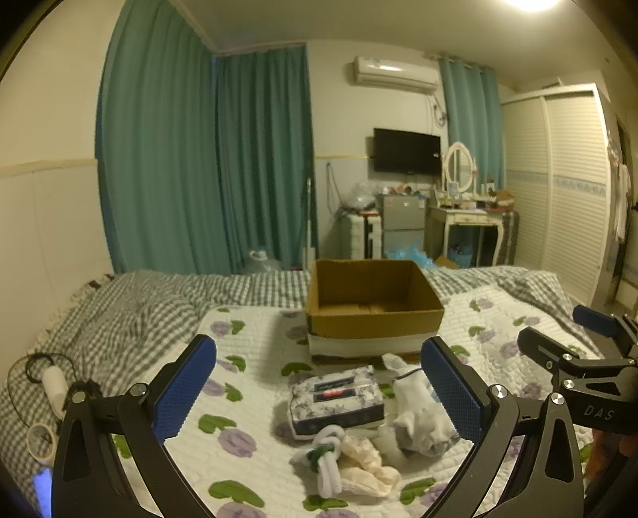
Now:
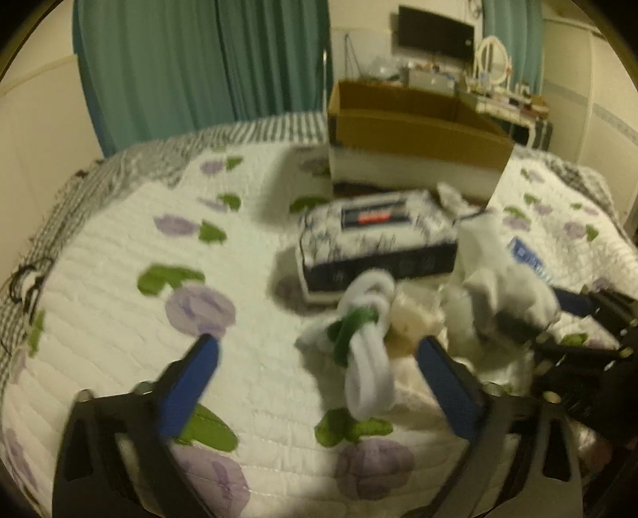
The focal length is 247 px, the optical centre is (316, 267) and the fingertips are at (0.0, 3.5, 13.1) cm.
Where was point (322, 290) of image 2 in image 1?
[304, 434]
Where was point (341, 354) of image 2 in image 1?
[314, 467]
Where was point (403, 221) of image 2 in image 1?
[350, 395]
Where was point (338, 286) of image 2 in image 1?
[313, 432]
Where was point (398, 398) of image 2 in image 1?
[346, 487]
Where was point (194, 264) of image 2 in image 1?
[228, 415]
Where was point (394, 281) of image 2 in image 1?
[343, 429]
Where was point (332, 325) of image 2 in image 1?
[309, 453]
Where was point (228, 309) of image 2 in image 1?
[251, 442]
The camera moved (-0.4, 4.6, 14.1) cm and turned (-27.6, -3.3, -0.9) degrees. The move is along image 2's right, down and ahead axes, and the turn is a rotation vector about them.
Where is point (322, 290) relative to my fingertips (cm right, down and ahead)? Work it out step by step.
Match in image 1: (304, 434)
Lens distortion: too large to triangulate
Depth by eye ≈ 17.6 cm
Right of the camera = (x - centre x) · depth / focal length = (322 - 316) · 17.6 / 247 = 0.4 cm
Down from the camera = (y - centre y) · depth / focal length = (290 - 267) · 17.6 / 247 = 1.6 cm
From the fingertips = (right, down, depth) - fingertips = (0.4, 1.6, 17.6) - (0.0, 3.5, 13.1) = (0.4, -1.9, 4.5) cm
If I closed now, would that point be between the fingertips? no
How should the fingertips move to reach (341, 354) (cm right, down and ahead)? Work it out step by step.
Match in image 1: (314, 467)
Lens distortion: too large to triangulate
Depth by eye ≈ 13.4 cm
Right of the camera ≈ 1.4 cm
Down from the camera ≈ 5.0 cm
From the fingertips = (right, down, depth) - fingertips = (1.4, 5.0, 13.4) - (0.0, 3.5, 13.1) = (1.4, 1.5, 0.3) cm
If I closed now, would that point be between the fingertips? maybe
